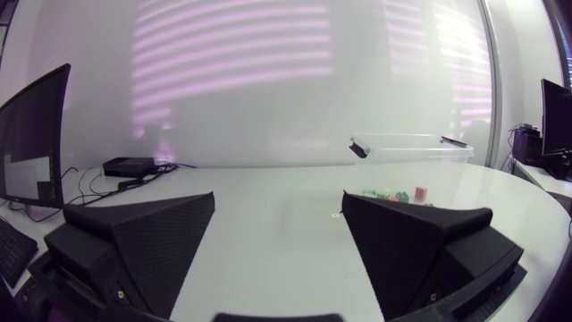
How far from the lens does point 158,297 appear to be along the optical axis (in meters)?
0.048

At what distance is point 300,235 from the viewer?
1.228ft

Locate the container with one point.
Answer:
(411, 148)

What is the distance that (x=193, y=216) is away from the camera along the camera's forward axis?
0.081 meters

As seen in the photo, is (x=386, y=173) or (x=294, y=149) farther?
(x=294, y=149)

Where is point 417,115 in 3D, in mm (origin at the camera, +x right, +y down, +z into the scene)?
(665, -143, 788)

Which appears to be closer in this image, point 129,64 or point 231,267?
point 231,267

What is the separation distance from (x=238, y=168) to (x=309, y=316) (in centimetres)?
65.7

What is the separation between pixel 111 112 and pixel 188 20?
59.3 centimetres

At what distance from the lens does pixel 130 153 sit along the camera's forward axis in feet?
2.638

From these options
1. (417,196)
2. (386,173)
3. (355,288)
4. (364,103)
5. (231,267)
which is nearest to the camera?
(355,288)

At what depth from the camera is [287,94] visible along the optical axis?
0.767 meters

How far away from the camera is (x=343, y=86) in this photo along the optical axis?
762mm

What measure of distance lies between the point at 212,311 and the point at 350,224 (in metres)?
0.243

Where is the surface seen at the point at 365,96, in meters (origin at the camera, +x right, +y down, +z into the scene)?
(0.364, -0.207, 0.770)

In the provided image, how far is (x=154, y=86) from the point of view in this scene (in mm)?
747

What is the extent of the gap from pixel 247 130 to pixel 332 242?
55.9 centimetres

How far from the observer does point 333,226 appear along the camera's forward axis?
0.396m
